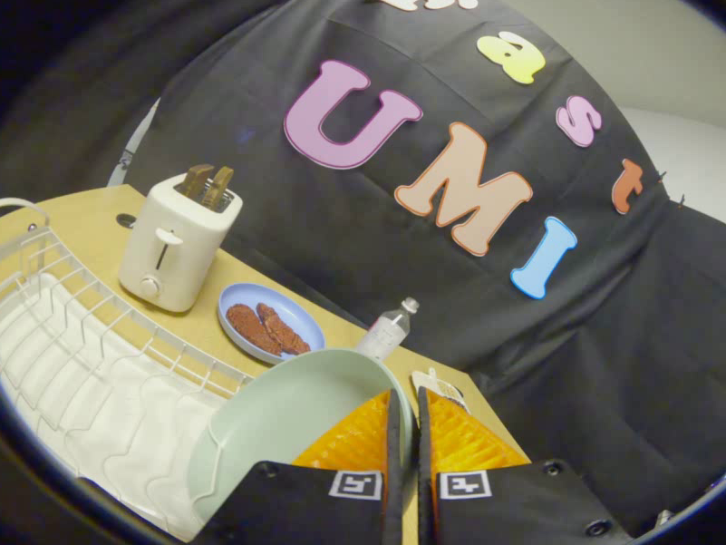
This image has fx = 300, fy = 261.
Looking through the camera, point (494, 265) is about 84.5 cm away.
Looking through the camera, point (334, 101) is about 65.6 cm away.
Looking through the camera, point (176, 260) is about 35.1 cm away.
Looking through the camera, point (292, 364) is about 23.2 cm away.
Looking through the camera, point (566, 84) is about 70.3 cm away.
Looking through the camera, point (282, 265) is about 77.5 cm away.
